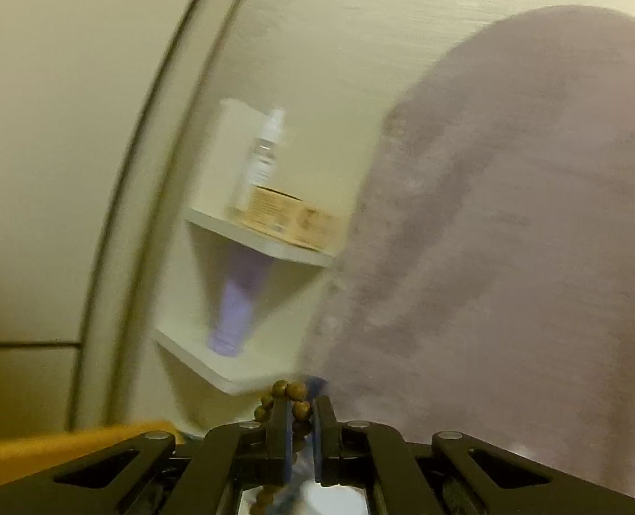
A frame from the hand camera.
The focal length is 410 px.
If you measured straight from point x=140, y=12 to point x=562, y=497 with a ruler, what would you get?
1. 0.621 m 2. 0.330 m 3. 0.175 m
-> 1.
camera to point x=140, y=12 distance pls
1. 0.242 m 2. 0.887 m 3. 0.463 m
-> 3.
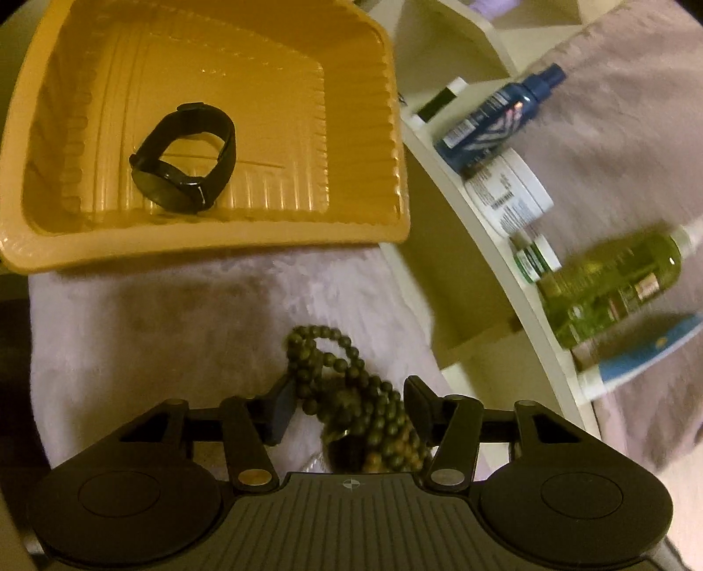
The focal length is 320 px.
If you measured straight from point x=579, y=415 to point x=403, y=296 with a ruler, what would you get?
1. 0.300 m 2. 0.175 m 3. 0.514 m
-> 2.
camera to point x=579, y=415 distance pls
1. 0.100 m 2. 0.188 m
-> 2.
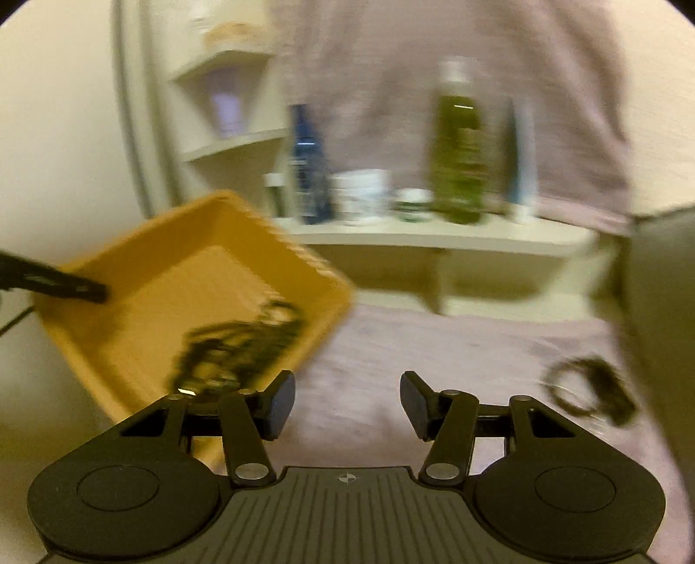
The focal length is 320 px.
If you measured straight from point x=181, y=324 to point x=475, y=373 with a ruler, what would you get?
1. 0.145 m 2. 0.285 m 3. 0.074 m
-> 2.
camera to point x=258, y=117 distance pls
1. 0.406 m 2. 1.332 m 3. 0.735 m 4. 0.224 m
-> 1.
